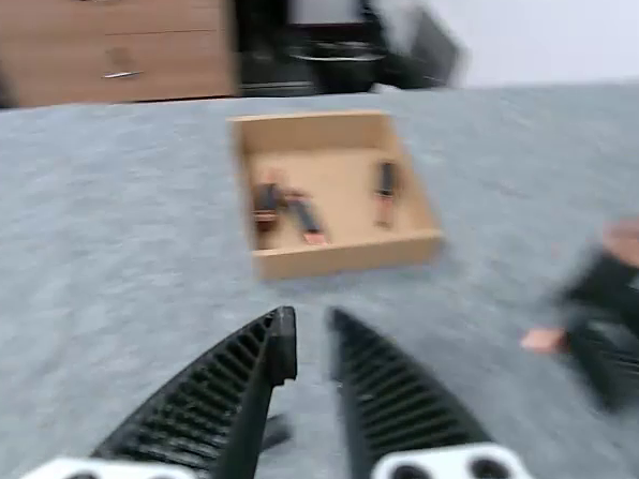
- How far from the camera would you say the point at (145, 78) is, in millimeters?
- ~1160 mm.
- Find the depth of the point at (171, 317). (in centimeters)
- ~37.6 cm.
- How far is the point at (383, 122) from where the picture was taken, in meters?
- ~0.497 m.
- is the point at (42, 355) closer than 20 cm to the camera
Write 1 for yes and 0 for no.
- 0
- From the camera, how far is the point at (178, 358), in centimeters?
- ~35.5 cm.
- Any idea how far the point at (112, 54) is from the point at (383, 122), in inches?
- ~33.8 in.
